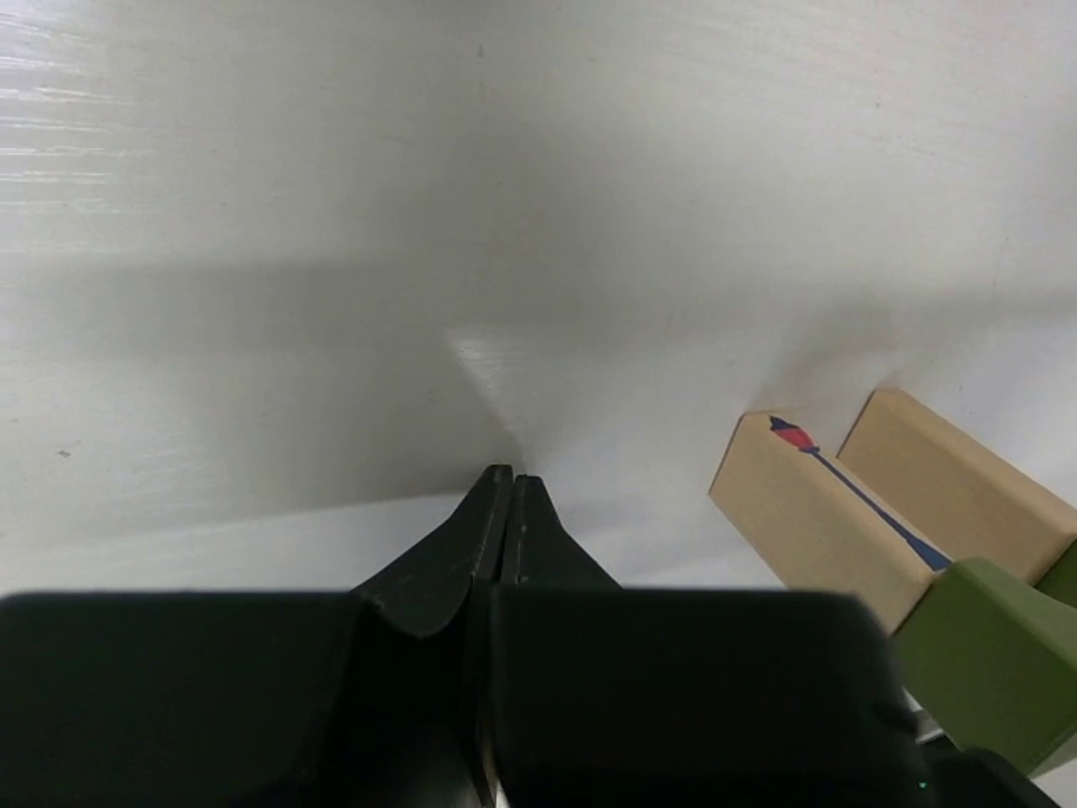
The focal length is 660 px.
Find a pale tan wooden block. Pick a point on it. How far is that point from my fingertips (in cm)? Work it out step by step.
Where the fingertips would meet: pixel (511, 484), depth ~ 14.9 cm
Pale tan wooden block: pixel (820, 537), depth ~ 15.1 cm
Ahead = object depth - fingertip depth = 15.1 - 14.9 = 0.2 cm
Right of the fingertips ~ 7.1 cm
Down from the fingertips ~ 1.3 cm
Total distance = sqrt(ahead**2 + right**2 + down**2) = sqrt(0.2**2 + 7.1**2 + 1.3**2) = 7.2 cm
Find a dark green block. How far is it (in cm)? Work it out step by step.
Position in the image: (985, 647)
Edges: (958, 745), (1042, 595)
Span in the image = sqrt((1042 - 958)**2 + (745 - 595)**2) = 172 px
True span ~ 3.2 cm
Distance = focal length * true span / span in the image = 660 * 3.2 / 172 = 12.3 cm
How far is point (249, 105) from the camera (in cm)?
9.2
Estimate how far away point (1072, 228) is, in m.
0.18
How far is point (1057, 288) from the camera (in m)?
0.20
